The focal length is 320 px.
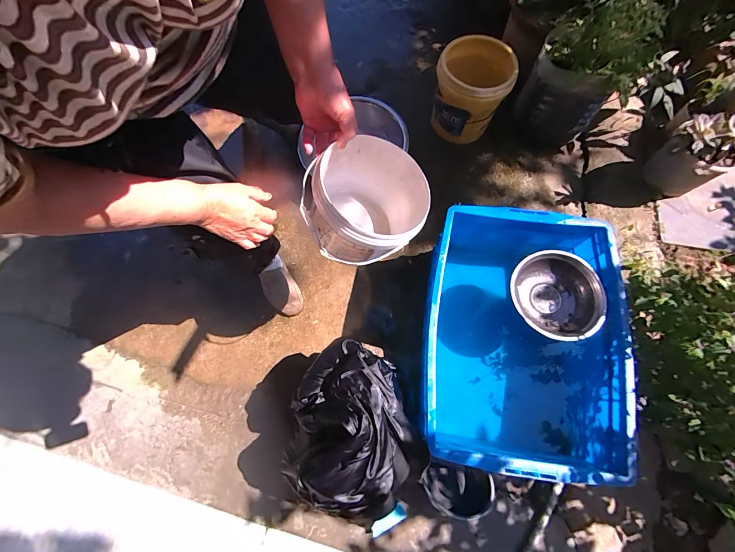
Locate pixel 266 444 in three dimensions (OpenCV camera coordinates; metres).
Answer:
(-0.281, 0.469, 0.894)

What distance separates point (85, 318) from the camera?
1041 mm

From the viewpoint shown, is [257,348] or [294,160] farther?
[294,160]

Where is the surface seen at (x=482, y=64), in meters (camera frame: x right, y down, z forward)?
(0.401, -0.737, 1.124)

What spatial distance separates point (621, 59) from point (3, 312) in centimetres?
214.1

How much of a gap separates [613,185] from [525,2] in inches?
30.48

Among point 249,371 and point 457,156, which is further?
point 457,156

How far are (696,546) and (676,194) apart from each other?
1.011 metres

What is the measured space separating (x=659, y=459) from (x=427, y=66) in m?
1.631

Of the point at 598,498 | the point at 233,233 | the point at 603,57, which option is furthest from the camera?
the point at 603,57

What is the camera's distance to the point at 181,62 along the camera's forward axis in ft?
1.156

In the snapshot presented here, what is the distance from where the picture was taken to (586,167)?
1.235m

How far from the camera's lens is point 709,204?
1130mm

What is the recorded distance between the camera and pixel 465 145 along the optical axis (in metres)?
1.294

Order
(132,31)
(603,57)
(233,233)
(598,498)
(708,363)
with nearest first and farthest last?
(132,31)
(233,233)
(708,363)
(598,498)
(603,57)

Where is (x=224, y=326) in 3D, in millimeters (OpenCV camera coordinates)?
(-464, 163, 1042)

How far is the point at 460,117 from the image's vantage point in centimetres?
115.9

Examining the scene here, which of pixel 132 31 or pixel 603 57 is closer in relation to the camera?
pixel 132 31

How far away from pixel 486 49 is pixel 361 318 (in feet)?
3.376

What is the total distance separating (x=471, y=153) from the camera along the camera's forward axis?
1.290 meters

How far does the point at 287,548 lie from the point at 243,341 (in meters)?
0.561

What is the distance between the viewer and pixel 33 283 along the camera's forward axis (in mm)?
1084

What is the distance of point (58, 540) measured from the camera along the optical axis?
2.680ft
